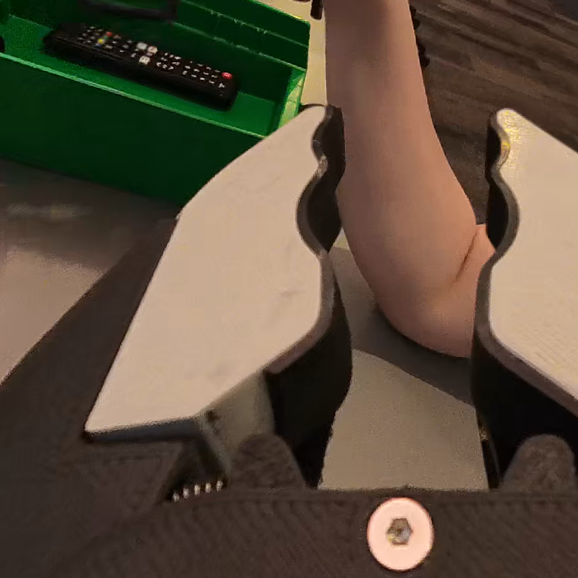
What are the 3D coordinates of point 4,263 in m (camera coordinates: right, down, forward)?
(-0.173, -0.025, 0.412)

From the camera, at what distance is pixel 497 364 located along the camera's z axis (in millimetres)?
70

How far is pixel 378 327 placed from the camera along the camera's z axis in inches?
18.13

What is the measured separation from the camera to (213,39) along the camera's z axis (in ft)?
1.79

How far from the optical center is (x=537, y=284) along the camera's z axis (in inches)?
2.99

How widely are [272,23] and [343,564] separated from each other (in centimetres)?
55.8

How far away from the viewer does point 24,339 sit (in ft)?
1.27

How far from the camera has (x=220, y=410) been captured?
7.2 cm

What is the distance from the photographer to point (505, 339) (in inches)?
2.79

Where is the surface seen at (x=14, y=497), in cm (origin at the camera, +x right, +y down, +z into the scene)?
(-2.5, 1.9, 7.0)

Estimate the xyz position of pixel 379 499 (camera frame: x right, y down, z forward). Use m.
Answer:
(0.010, 0.019, 0.058)

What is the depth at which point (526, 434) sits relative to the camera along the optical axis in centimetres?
7.3

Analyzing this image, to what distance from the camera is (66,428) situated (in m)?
0.07
